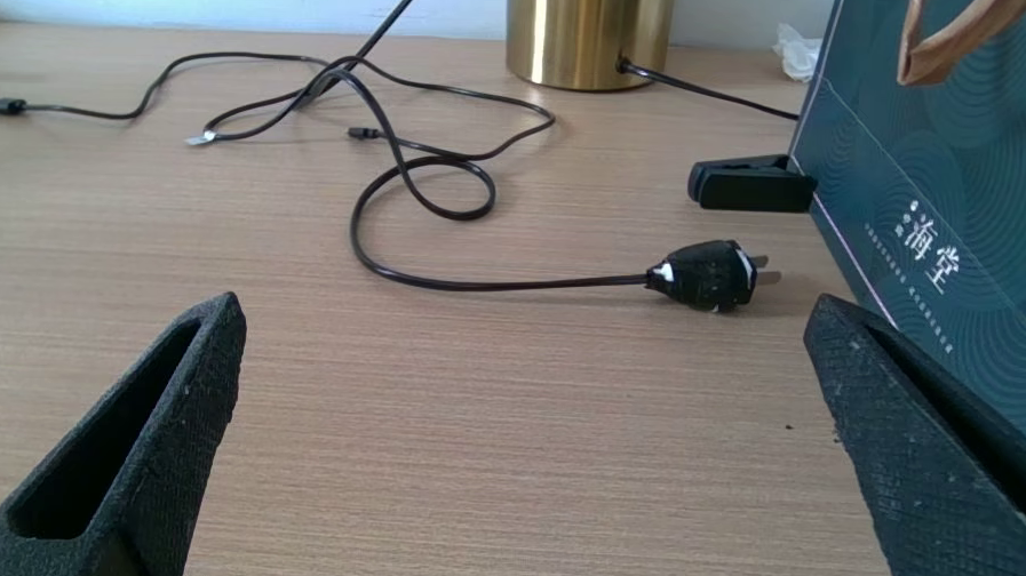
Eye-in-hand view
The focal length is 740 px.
Query: What gripper opening do I need for the chunky black plug located at column 707, row 276?
Result: 0.029m
Query: Need depth of the chunky black plug located at column 707, row 276 from the camera.
A: 2.887m
B: 0.634m
C: 1.354m
D: 0.297m
Result: D
